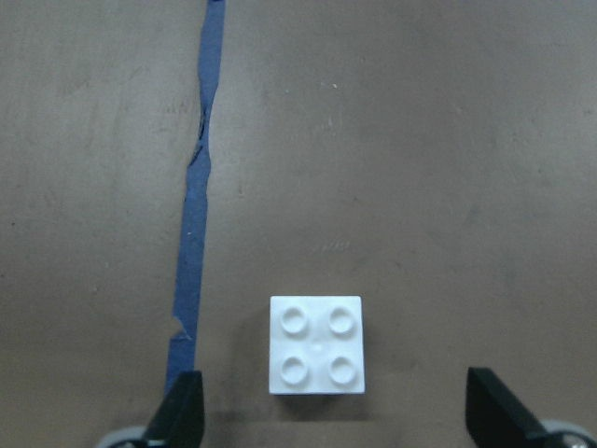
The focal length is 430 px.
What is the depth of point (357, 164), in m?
0.185
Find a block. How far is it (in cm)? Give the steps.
Position in the image: (315, 330)
Edges: (316, 296), (316, 393)
Apparent size = 393 - 296 = 97 px
Real size ≈ 3.1 cm
Distance from the camera = focal length · real size / apparent size = 430 · 3.1 / 97 = 13.7 cm
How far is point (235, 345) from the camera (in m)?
0.164
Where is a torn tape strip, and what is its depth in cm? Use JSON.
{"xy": [181, 355], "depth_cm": 16.3}
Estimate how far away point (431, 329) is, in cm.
16.7
